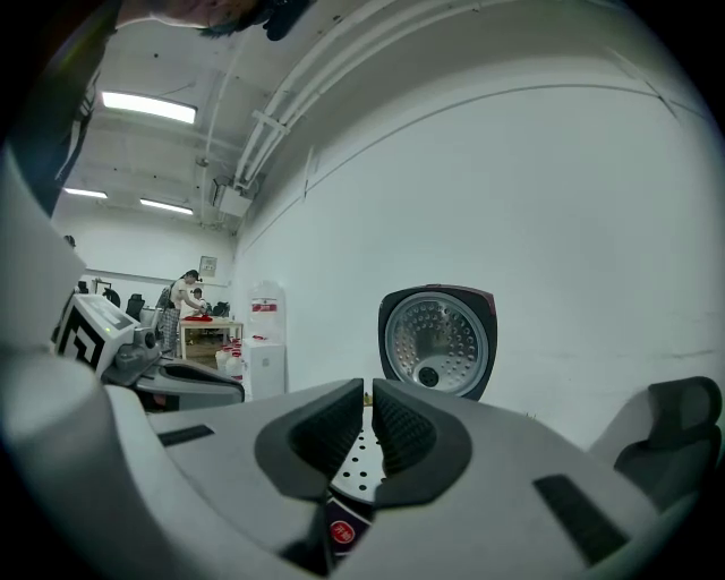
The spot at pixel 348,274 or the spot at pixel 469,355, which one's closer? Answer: spot at pixel 469,355
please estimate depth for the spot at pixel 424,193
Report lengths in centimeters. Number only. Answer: 63.4
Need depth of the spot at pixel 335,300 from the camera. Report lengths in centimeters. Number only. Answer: 92.3
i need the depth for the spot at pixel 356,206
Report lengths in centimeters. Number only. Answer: 90.1
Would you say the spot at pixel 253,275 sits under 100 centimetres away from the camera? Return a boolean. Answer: false
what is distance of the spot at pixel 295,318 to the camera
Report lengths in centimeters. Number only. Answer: 122.2
